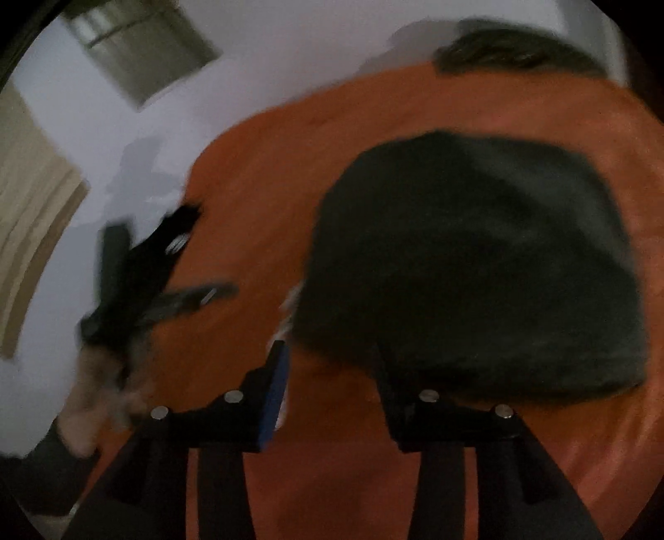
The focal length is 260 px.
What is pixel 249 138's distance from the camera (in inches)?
26.17

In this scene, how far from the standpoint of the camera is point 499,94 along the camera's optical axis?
1.156 feet

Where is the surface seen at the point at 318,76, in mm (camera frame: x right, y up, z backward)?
(-51, 773, -748)

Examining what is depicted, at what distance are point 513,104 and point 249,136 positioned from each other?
0.717 m

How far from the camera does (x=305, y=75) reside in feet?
2.465

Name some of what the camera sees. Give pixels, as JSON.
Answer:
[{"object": "folded dark garment", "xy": [473, 266]}]

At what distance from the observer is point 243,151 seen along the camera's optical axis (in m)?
0.641

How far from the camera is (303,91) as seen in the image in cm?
81.4

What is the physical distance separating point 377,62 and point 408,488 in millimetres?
1083

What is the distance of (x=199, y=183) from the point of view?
2.099 ft

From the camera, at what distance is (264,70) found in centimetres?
73.3

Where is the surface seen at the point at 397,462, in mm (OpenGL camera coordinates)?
(55, -153, -168)

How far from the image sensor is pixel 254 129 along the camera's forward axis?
67.9cm
